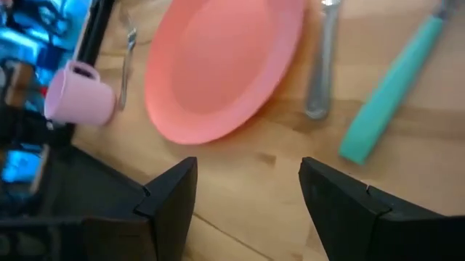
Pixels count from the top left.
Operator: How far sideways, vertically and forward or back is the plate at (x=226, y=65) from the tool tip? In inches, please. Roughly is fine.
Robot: 1 inch left, 1 inch up and 8 inches forward from the fingertips.
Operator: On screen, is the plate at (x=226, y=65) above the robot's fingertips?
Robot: Yes.
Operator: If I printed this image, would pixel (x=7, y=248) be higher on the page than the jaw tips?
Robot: No.
